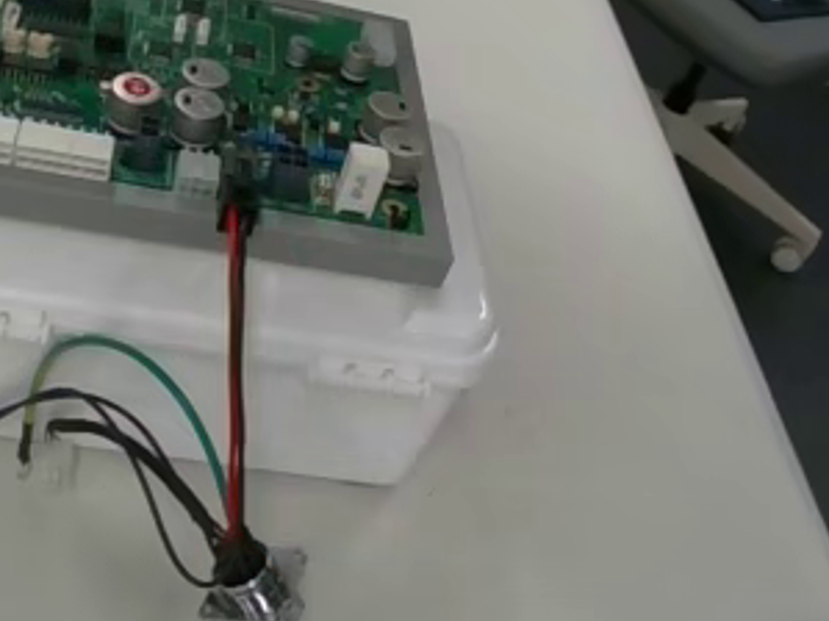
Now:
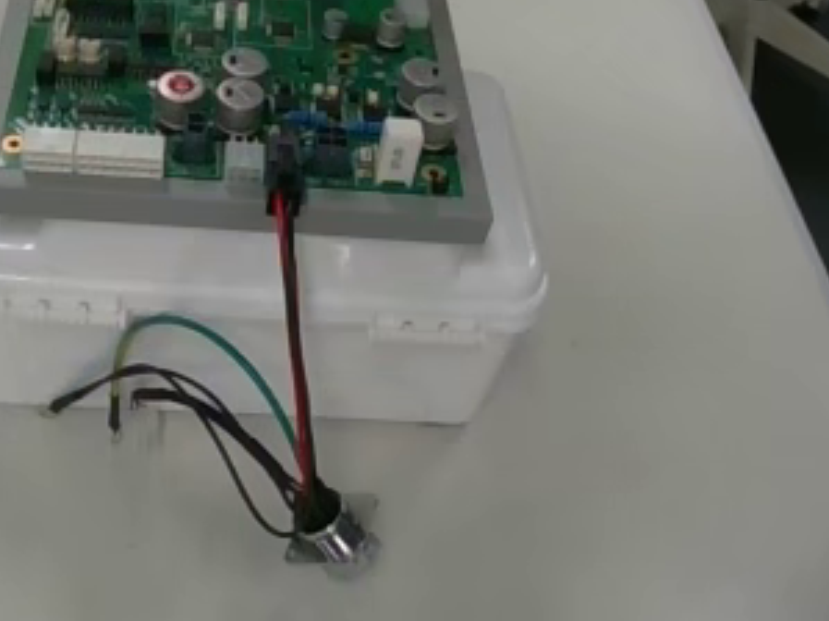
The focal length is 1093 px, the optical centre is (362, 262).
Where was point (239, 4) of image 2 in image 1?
[201, 20]
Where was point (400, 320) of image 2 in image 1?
[345, 362]
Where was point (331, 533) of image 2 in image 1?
[253, 589]
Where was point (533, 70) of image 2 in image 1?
[479, 140]
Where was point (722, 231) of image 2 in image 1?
[659, 315]
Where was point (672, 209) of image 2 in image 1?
[611, 288]
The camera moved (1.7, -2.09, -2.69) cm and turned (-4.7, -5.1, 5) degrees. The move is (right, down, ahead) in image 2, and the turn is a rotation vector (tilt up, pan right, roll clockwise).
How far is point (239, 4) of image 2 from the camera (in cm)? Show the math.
Same point in image 1: (201, 20)
Lens distortion: small
With the camera's turn undone = (201, 20) rotated by (4.7, 5.1, -5) degrees = (272, -62)
Disparity in y = -62 - 4 = -66 px
Pixels from centre = -62 - 262 = -324 px
Depth = (focal length * move down - pixels from centre * move ahead) / disparity = (1093 * (-2.09) - (-324) * (-2.69)) / (-66) = (-2284.37 - 871.56) / (-66) = -3155.93 / (-66) = 47.8 cm
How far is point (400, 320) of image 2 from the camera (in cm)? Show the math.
Same point in image 1: (345, 362)
Lens distortion: small
With the camera's turn undone = (345, 362) rotated by (4.7, 5.1, -5) degrees = (447, 269)
Disparity in y = 269 - 320 = -51 px
Pixels from centre = 269 - 262 = 7 px
Depth = (focal length * move down - pixels from centre * move ahead) / disparity = (1093 * (-2.09) - 7 * (-2.69)) / (-51) = (-2284.37 - (-18.83)) / (-51) = -2265.54 / (-51) = 44.4 cm
